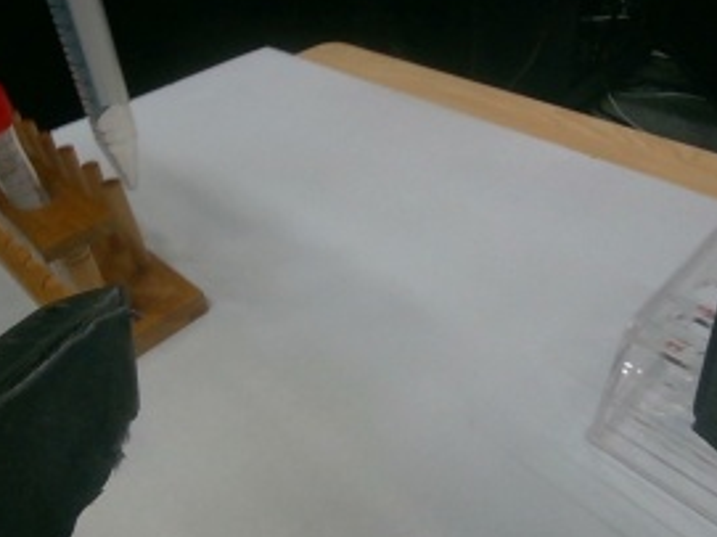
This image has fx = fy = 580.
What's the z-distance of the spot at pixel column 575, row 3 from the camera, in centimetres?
approx. 148.4 centimetres
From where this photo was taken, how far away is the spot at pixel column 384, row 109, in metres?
approx. 0.511 metres
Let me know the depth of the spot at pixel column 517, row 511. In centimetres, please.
approx. 22.7 centimetres
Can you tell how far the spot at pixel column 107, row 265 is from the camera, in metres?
approx. 0.342 metres
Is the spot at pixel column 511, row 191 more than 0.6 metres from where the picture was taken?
no
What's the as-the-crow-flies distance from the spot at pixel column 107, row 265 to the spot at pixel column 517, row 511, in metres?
approx. 0.261 metres
